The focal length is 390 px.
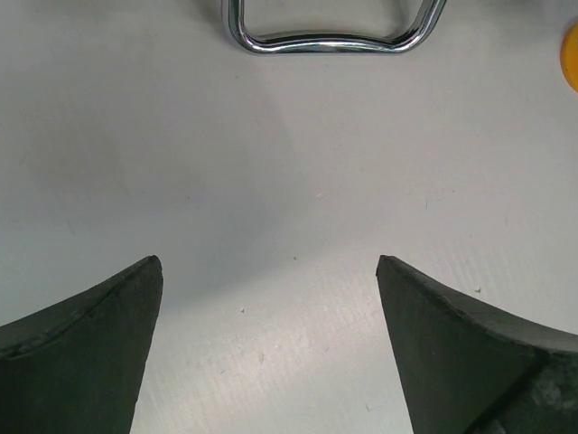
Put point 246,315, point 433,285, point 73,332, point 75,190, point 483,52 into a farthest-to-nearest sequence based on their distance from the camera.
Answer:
point 483,52
point 246,315
point 75,190
point 433,285
point 73,332

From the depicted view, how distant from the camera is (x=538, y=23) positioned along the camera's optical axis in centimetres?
25.0

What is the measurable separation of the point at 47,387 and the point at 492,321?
0.092 meters

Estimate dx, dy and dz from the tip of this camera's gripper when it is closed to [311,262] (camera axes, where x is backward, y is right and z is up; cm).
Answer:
(-5.7, 1.9, -0.6)

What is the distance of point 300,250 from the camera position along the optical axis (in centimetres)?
20.4

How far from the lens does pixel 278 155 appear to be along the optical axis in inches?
7.89

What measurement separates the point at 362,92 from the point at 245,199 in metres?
0.088

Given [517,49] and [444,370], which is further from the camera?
[517,49]

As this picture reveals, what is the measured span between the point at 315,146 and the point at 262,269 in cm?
7.1

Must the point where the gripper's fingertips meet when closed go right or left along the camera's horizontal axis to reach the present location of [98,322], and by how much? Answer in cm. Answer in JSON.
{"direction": "left", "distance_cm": 3.9}

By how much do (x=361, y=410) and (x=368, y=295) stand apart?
64mm

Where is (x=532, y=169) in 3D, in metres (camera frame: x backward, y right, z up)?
(-0.250, 0.154, 0.030)

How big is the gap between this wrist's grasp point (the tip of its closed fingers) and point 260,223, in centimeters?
5.1

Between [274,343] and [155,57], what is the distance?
153 mm

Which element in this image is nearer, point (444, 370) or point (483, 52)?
point (444, 370)

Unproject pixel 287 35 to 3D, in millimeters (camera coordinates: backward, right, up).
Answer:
(-201, -1, 94)

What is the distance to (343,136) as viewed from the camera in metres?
0.211

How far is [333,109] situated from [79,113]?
0.125 m

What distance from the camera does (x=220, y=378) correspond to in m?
0.192

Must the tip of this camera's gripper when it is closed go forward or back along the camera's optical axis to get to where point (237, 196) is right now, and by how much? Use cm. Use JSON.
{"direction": "forward", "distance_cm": 4.5}

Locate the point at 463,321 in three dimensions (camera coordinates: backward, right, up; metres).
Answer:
(-0.086, 0.038, -0.023)

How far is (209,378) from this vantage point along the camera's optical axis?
191 mm

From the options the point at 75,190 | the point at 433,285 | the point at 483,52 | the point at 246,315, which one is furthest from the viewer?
the point at 483,52

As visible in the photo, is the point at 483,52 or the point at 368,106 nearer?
the point at 368,106

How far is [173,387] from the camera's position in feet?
0.609

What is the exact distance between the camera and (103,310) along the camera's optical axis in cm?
9.5

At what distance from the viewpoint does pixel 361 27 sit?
0.214 m
